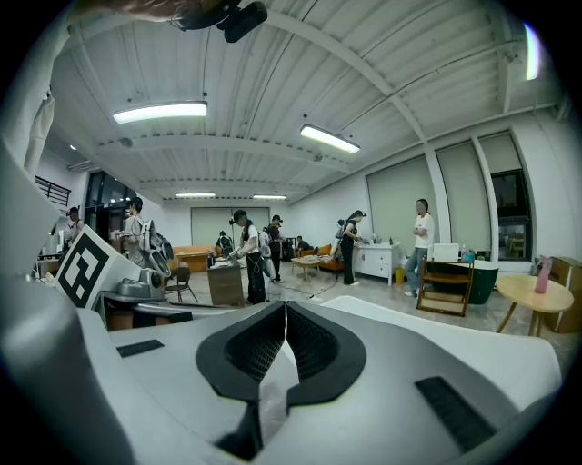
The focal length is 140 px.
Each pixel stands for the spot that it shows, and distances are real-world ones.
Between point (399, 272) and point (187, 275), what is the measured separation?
149.63 inches

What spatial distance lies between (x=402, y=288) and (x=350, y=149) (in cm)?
257.6

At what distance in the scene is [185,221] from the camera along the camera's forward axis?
4.33 metres

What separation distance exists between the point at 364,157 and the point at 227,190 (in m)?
4.13

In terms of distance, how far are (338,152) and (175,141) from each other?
119.32 inches

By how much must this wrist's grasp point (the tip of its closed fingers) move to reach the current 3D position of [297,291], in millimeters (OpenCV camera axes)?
(147, 1082, 2404)

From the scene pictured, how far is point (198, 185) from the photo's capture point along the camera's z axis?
129.19 inches

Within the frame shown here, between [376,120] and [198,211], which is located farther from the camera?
[198,211]

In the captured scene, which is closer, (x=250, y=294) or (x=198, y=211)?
(x=250, y=294)

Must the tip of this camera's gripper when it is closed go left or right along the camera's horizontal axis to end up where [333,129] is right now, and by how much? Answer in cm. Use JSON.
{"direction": "right", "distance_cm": 72.2}

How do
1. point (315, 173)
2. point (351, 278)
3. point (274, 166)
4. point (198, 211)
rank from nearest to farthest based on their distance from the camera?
point (351, 278)
point (274, 166)
point (315, 173)
point (198, 211)

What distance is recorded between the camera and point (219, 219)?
483.4 cm

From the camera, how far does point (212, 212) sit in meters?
4.70

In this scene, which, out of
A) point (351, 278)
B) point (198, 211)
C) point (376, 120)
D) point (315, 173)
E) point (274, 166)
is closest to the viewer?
point (376, 120)

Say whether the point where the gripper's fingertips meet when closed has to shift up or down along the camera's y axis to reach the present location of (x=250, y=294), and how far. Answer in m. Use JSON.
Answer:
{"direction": "down", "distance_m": 0.994}

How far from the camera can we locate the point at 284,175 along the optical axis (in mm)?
3709

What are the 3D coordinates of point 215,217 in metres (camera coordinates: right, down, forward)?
(-2.816, -0.536, 4.764)

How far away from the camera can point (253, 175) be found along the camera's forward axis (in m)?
3.55

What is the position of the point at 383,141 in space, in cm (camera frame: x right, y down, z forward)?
(182.4, -178.6, 211.6)

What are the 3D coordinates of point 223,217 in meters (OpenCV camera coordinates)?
(-2.534, -0.541, 4.883)

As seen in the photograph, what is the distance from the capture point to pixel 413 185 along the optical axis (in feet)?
7.11

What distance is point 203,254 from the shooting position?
4175mm

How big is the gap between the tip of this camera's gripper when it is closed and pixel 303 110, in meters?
2.27

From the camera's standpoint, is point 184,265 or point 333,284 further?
point 184,265

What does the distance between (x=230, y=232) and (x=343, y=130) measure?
4706mm

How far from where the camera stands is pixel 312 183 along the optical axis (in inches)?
174.01

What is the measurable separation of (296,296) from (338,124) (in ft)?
9.77
